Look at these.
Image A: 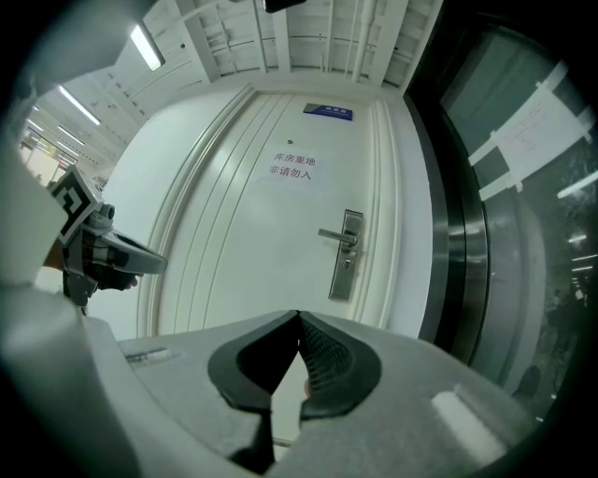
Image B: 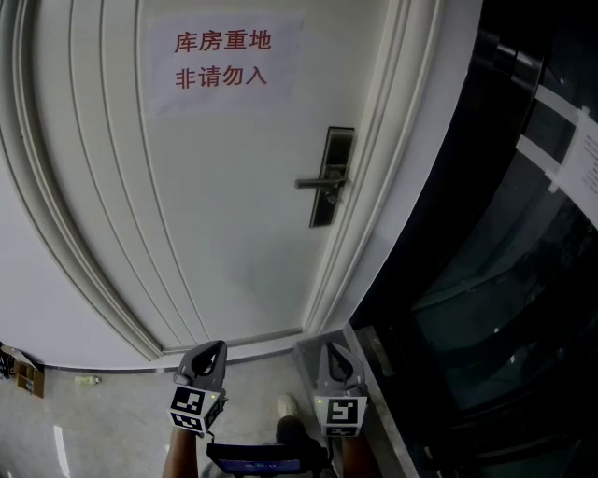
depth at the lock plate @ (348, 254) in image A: 0.476 meters
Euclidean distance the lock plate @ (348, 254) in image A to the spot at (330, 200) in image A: 0.219 meters
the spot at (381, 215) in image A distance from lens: 0.470 meters
